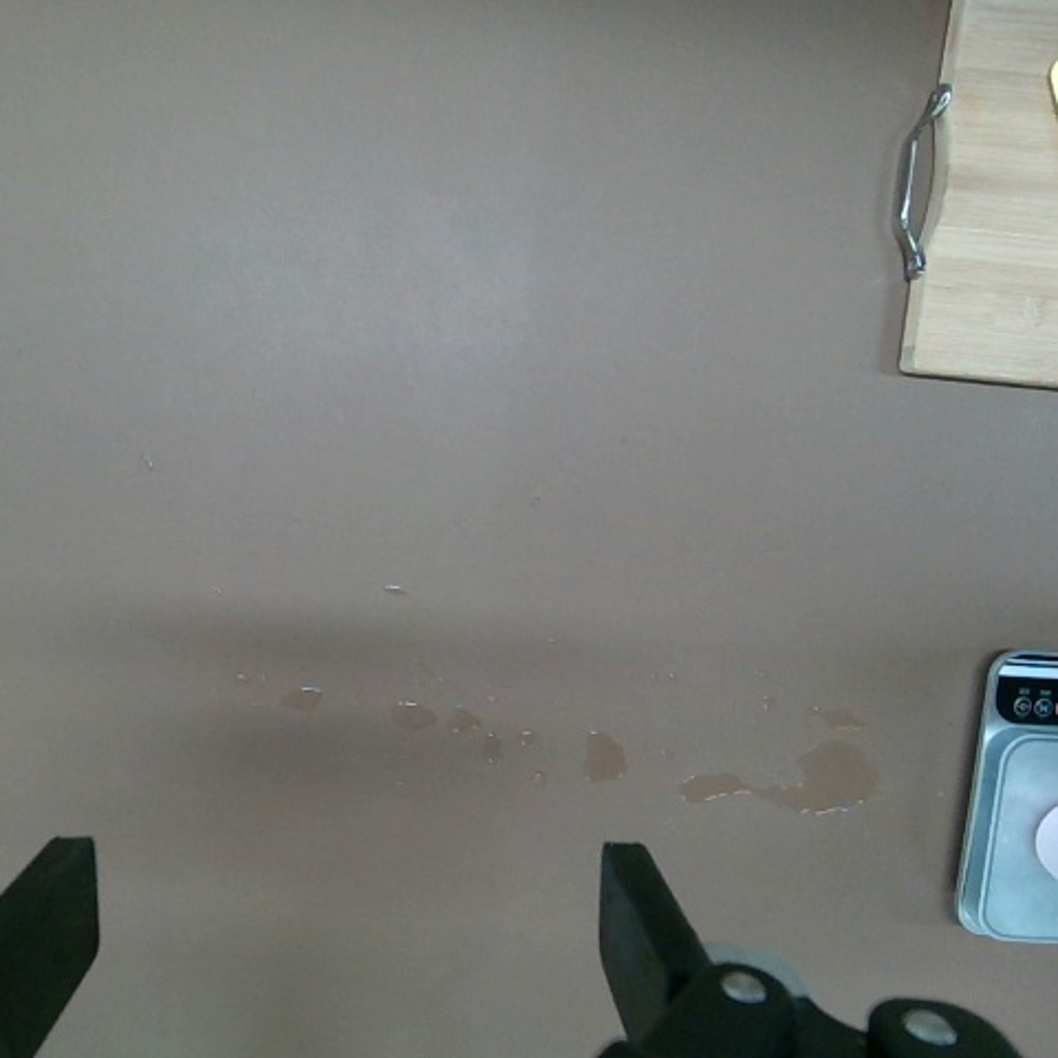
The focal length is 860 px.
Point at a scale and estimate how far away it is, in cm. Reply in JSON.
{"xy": [1039, 787], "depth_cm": 56.1}
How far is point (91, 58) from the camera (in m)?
0.520
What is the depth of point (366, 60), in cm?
52.5
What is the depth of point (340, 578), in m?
0.566
